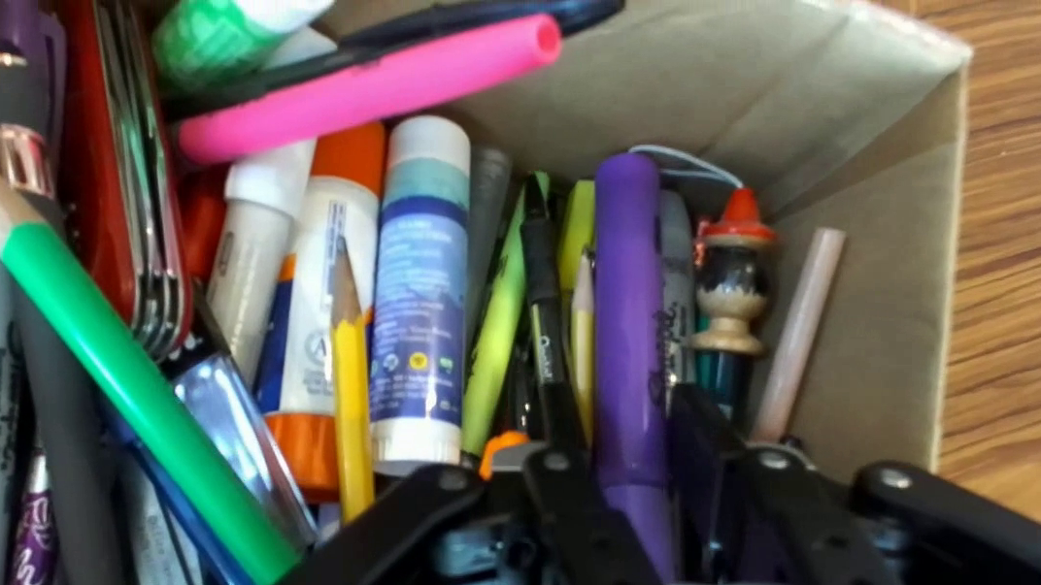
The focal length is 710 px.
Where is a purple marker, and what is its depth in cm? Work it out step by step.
Pixel: (628, 320)
Opposite edges: (595, 370), (664, 367)
Size in pixels = √((664 − 595)² + (370 − 367)²) = 69 px
True size ≈ 1.7 cm
Depth = focal length × true size ÷ size in pixels = 710 × 1.7 ÷ 69 = 17.5 cm
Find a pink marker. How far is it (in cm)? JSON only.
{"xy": [375, 86], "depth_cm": 13.1}
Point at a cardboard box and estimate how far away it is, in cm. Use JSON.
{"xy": [886, 320], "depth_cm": 15.6}
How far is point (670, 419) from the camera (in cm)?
17.1
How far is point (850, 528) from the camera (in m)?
0.10
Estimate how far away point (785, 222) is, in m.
0.20
